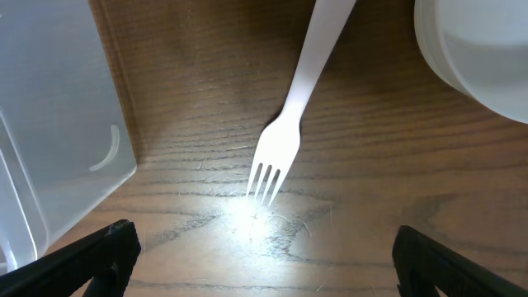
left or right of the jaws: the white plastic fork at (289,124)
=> right
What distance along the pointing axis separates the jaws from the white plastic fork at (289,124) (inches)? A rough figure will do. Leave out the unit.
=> 3
